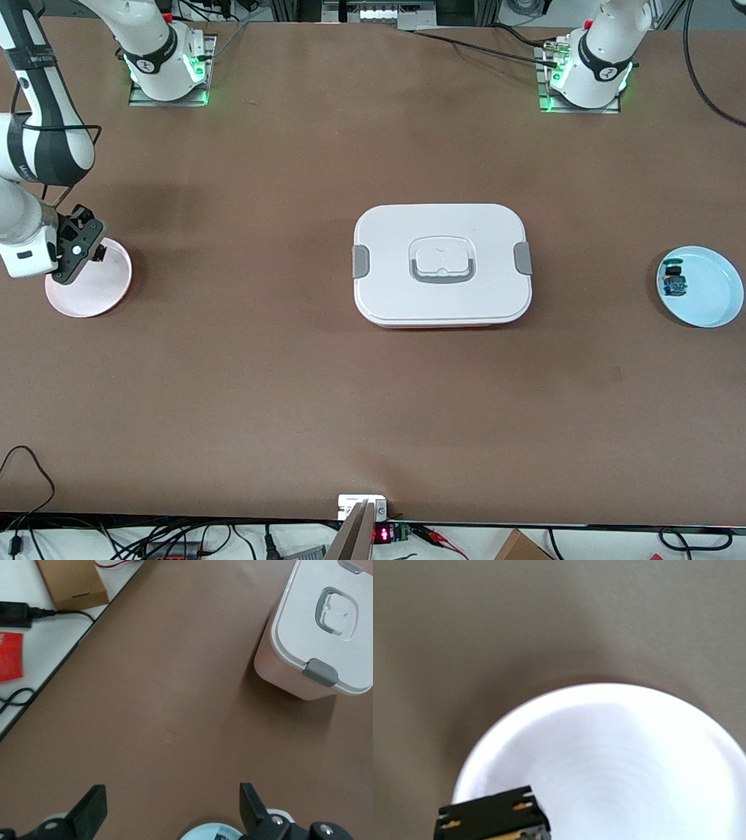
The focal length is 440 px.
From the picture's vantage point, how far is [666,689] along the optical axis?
25.4 cm

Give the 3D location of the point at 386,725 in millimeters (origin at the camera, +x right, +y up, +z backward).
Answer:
(-108, -16, -266)

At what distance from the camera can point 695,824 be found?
263mm

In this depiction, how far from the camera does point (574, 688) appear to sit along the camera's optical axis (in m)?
0.24

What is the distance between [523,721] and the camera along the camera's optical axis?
24.9 cm

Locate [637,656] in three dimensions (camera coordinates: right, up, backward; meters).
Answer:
(0.044, 0.025, -0.250)

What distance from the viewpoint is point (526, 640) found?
251mm

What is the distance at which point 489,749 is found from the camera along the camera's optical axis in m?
0.25

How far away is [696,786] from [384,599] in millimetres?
212

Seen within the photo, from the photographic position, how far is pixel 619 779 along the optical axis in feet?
0.85

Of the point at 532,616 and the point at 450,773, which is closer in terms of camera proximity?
the point at 532,616

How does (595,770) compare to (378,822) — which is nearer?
(595,770)

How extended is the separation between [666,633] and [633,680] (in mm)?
32

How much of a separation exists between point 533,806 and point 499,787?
0.406 feet

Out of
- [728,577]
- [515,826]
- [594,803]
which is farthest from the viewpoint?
[594,803]

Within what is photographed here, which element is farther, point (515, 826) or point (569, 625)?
point (569, 625)

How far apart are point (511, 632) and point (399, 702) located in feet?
0.27

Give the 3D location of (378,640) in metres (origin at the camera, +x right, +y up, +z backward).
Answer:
(-0.108, 0.035, -0.255)

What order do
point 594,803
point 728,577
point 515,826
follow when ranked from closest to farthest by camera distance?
1. point 515,826
2. point 728,577
3. point 594,803

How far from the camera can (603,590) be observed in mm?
244

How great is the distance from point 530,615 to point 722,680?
4.53 inches

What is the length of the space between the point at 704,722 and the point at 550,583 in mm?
114

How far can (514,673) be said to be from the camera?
0.838 feet
